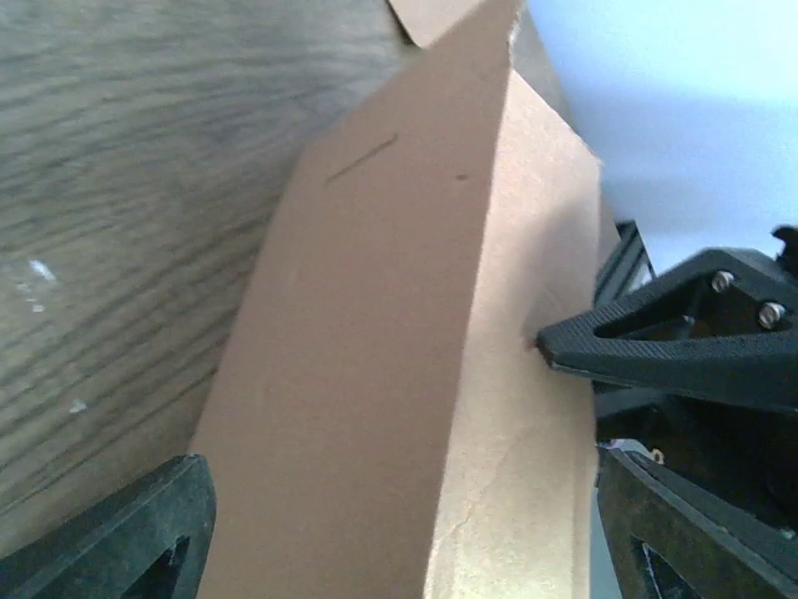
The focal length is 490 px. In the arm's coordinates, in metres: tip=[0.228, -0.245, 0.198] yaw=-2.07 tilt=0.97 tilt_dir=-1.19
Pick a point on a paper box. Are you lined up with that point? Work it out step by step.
Paper box: pixel (400, 452)
Spot straight below the gripper: (136, 453)
Offset right in the image ~ 0.024 m
Offset up in the image ~ 0.004 m
Image right, in the arm's axes = (cos(yaw), sin(yaw)) = (cos(-2.07), sin(-2.07)) = (-0.479, -0.878)
Image up, in the arm's axes = (-sin(yaw), cos(yaw)) = (0.878, -0.479)
Move = offset right * image right + offset up * image up = 0.024 * (-0.479, -0.878) + 0.004 * (0.878, -0.479) = (-0.008, -0.023) m
New position = tip + move = (0.228, -0.245) + (-0.008, -0.023) = (0.220, -0.268) m
Length of the move = sqrt((-0.008)**2 + (-0.023)**2) = 0.024 m
Lined up (within 0.02 m)? 0.024 >= 0.02, so no
